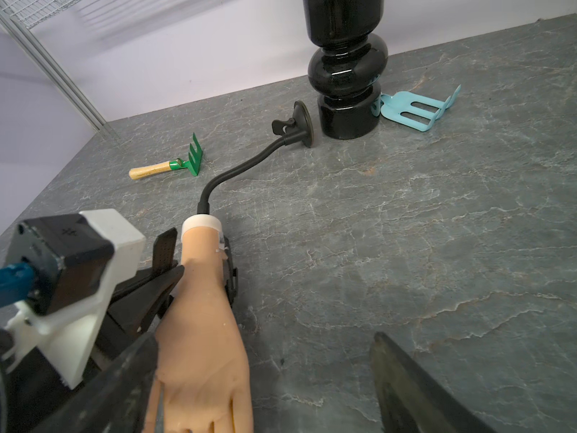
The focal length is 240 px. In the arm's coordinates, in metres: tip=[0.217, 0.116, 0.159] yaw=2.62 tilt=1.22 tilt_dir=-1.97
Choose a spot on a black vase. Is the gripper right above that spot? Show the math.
Black vase: at (347, 93)
Spot straight below the gripper: (320, 400)
Offset right in the image ≈ 0.094 m
Offset up in the image ≈ 0.298 m
Image right, in the arm's axes = (cos(yaw), sin(yaw)) = (cos(2.62), sin(2.62)) = (-0.867, 0.498)
Image up, in the arm's axes = (-sin(yaw), cos(yaw)) = (-0.498, -0.867)
Move = offset right * image right + offset up * image up = 0.094 * (-0.867, 0.498) + 0.298 * (-0.498, -0.867) = (-0.230, -0.212) m
Target = tip + move = (0.217, 0.116) + (-0.230, -0.212) = (-0.013, -0.096) m
Length of the move = sqrt((-0.230)^2 + (-0.212)^2) = 0.313 m
Lined up (within 0.02 m)? 0.313 >= 0.02, so no
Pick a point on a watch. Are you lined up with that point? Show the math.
Watch: at (223, 246)
Spot straight below the gripper: (320, 400)
Offset right in the image ≈ -0.082 m
Offset up in the image ≈ 0.129 m
Image right, in the arm's axes = (cos(yaw), sin(yaw)) = (cos(2.62), sin(2.62)) = (-0.867, 0.498)
Image up, in the arm's axes = (-sin(yaw), cos(yaw)) = (-0.498, -0.867)
Move = offset right * image right + offset up * image up = -0.082 * (-0.867, 0.498) + 0.129 * (-0.498, -0.867) = (0.007, -0.153) m
Target = tip + move = (0.217, 0.116) + (0.007, -0.153) = (0.224, -0.037) m
Length of the move = sqrt(0.007^2 + (-0.153)^2) = 0.153 m
Lined up (within 0.02 m)? 0.153 >= 0.02, so no
